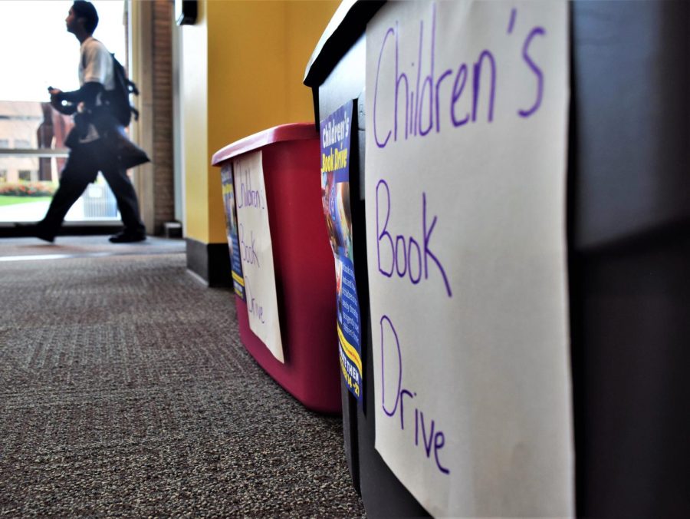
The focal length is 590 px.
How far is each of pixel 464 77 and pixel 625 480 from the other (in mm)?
243

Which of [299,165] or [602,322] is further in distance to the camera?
[299,165]

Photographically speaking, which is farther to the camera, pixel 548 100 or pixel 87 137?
pixel 87 137

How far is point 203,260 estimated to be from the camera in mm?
2486

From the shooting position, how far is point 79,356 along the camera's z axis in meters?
1.34

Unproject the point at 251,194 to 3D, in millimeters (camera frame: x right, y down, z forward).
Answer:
(-175, -121, 1104)

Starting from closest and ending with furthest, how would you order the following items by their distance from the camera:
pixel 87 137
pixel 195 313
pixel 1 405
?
pixel 1 405 < pixel 195 313 < pixel 87 137

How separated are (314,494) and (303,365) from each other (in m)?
0.31

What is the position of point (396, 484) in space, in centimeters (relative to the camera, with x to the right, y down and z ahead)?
(5, 20, 53)

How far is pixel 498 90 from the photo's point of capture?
0.32 meters

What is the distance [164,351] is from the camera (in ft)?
4.57

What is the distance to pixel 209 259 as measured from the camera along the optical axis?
2414 millimetres

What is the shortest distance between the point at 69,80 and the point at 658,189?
649cm

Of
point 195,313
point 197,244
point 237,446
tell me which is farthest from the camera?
point 197,244

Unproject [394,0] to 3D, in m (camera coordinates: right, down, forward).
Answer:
(0.04, -0.19, 0.43)

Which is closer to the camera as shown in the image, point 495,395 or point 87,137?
point 495,395

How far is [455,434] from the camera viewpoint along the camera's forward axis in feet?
1.27

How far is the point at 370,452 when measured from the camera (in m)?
0.60

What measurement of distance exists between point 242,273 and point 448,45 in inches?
37.7

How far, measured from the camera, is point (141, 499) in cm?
71

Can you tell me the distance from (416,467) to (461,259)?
0.19m

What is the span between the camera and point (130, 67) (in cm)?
565

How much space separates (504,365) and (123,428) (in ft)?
2.50
